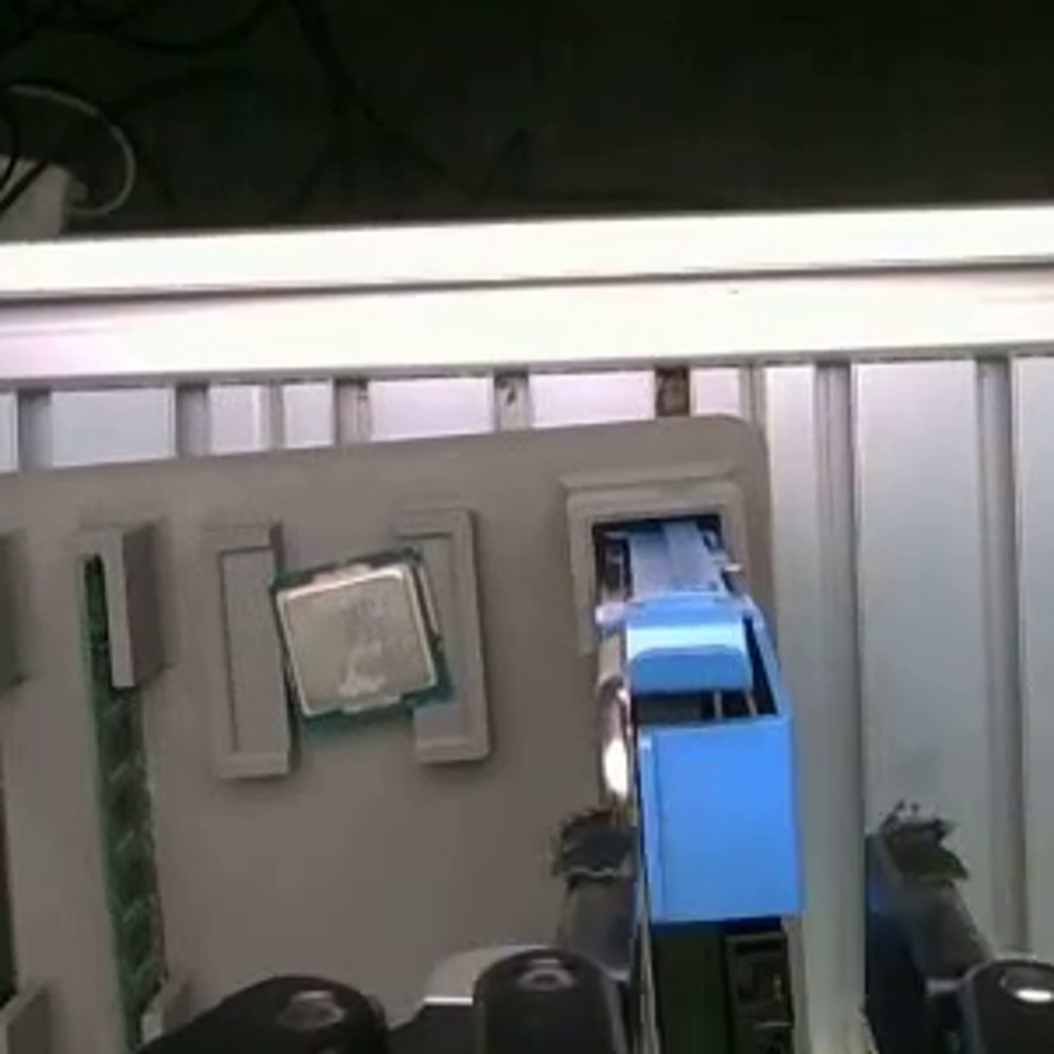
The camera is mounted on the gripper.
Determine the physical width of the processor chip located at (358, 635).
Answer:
Close to 3.5 cm.
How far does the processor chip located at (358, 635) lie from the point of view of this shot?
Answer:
32.1 cm or so.
